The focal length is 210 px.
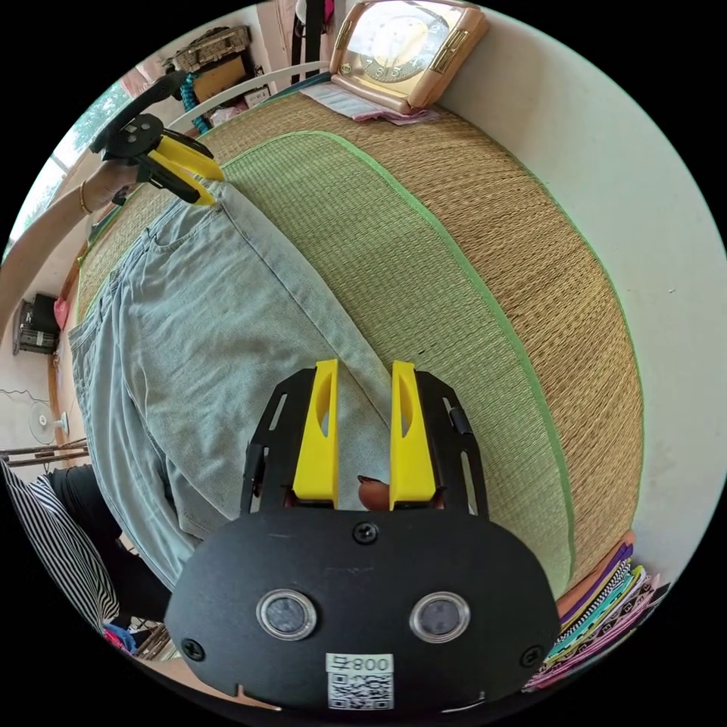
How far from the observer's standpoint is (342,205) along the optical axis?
0.523ft

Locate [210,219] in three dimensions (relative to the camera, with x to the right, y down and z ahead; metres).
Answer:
(-0.161, -0.150, 0.148)

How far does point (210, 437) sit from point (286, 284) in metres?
0.139

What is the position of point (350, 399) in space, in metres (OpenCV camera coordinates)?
(-0.012, 0.023, 0.147)

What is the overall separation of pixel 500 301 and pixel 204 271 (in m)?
0.267

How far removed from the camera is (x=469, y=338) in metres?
0.154

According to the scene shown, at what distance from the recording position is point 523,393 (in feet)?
0.499

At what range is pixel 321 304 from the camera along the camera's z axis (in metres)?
0.150

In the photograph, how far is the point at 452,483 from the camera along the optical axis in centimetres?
6.0

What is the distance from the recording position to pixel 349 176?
162mm

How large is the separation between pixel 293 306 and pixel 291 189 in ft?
0.434

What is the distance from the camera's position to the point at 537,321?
157mm

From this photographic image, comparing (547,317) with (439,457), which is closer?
(439,457)

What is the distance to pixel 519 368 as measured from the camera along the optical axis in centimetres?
15.3

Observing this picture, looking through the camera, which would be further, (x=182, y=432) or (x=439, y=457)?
(x=182, y=432)

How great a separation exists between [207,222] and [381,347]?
0.219m

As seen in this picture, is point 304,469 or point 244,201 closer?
point 304,469

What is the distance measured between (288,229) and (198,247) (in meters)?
0.096

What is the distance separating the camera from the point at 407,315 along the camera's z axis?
0.154 meters

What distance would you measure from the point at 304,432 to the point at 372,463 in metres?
0.088

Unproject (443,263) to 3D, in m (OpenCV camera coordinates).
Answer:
(0.063, -0.086, 0.158)
